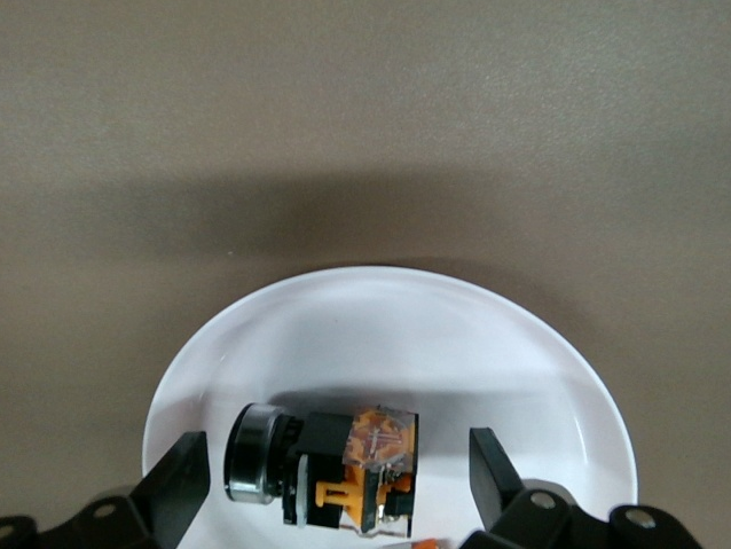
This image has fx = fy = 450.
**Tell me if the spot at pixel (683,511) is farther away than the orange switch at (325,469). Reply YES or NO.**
YES.

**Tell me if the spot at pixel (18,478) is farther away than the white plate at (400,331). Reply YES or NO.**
YES.

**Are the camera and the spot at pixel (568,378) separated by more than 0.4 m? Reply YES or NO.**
NO.

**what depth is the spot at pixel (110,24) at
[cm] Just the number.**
15.2

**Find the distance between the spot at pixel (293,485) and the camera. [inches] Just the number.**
5.7

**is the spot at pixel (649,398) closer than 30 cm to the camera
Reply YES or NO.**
YES.

